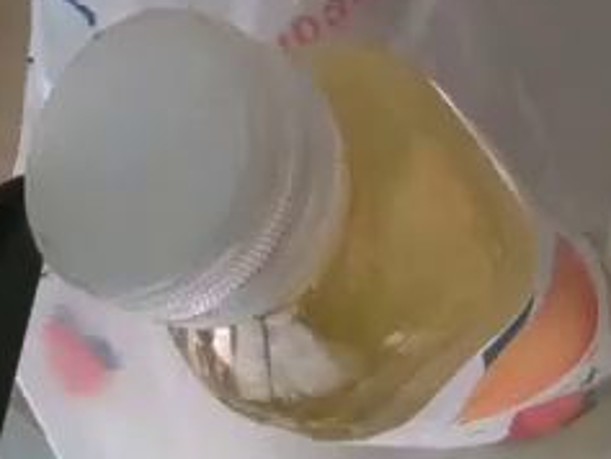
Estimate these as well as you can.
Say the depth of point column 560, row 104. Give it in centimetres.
24.9 centimetres
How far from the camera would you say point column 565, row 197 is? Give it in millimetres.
243 millimetres
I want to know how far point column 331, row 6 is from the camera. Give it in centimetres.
28.5 centimetres
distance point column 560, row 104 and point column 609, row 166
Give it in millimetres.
26 millimetres
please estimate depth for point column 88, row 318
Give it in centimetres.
23.5 centimetres
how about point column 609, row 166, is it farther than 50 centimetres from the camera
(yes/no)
no
